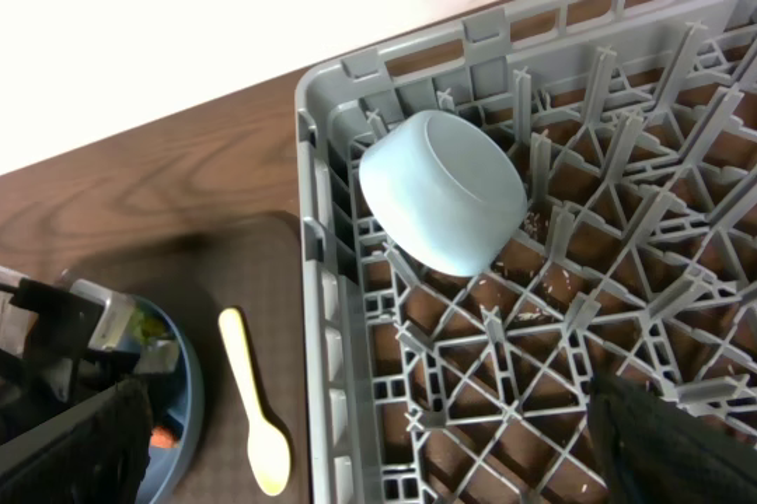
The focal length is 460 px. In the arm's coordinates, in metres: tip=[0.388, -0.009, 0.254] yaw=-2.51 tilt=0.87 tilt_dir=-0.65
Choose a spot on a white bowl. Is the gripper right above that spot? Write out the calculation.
White bowl: at (443, 191)
Spot straight below the gripper: (477, 433)
Offset right in the picture: about 0.001 m
Offset up in the picture: about 0.138 m
Picture right, in the arm's axes = (cos(yaw), sin(yaw)) = (cos(-2.51), sin(-2.51)) = (-0.807, -0.590)
Picture up, in the arm's axes = (-sin(yaw), cos(yaw)) = (0.590, -0.807)
Move = offset right * picture right + offset up * picture up = 0.001 * (-0.807, -0.590) + 0.138 * (0.590, -0.807) = (0.081, -0.112) m
Goal = tip + move = (0.388, -0.009) + (0.081, -0.112) = (0.469, -0.121) m
Length of the move = sqrt(0.081^2 + (-0.112)^2) = 0.138 m
Lined up (within 0.02 m)? 0.138 >= 0.02, so no
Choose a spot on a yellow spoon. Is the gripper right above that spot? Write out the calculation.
Yellow spoon: at (267, 445)
Spot straight below the gripper: (477, 433)
Offset right in the picture: about -0.162 m
Offset up in the picture: about -0.009 m
Picture right, in the arm's axes = (cos(yaw), sin(yaw)) = (cos(-2.51), sin(-2.51)) = (-0.807, -0.590)
Picture up, in the arm's axes = (-sin(yaw), cos(yaw)) = (0.590, -0.807)
Move = offset right * picture right + offset up * picture up = -0.162 * (-0.807, -0.590) + (-0.009) * (0.590, -0.807) = (0.125, 0.103) m
Goal = tip + move = (0.388, -0.009) + (0.125, 0.103) = (0.513, 0.094) m
Length of the move = sqrt(0.125^2 + 0.103^2) = 0.162 m
Lined up (within 0.02 m)? 0.162 >= 0.02, so no
